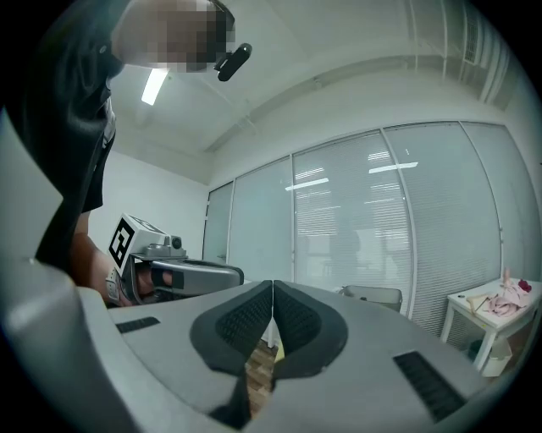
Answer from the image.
[request] how far apart the basket at [373, 296] and point [343, 252]
(a) 0.46 metres (b) 1.93 metres (c) 0.94 metres
[reply] a
[request] What is the Euclidean distance between point [225, 215] and point [191, 171]?
(a) 1.37 metres (b) 2.35 metres
[reply] a
[request] Am I right that the basket at [373, 296] is closer to the camera than point [316, 172], or not?
(a) No (b) Yes
[reply] b
[request] I want the depth gap: how far behind point [311, 256] is point [191, 171]?
(a) 1.21 metres (b) 2.60 metres (c) 0.56 metres (d) 5.58 metres
[reply] a
[request] Is the distance from the camera to point [343, 252] smaller than the distance from the camera to point [225, 215]?
(a) Yes (b) No
[reply] a
[request] Distance of point [302, 106] from the lens?
(a) 1.62 metres (b) 2.86 metres
[reply] a
[request] Point [302, 106] to point [311, 256], how far?
(a) 1.20 metres (b) 2.17 metres
[reply] b
[request] How far away from the viewer does point [297, 178] sit?
(a) 3.09 metres (b) 6.51 metres (c) 1.46 metres
[reply] c
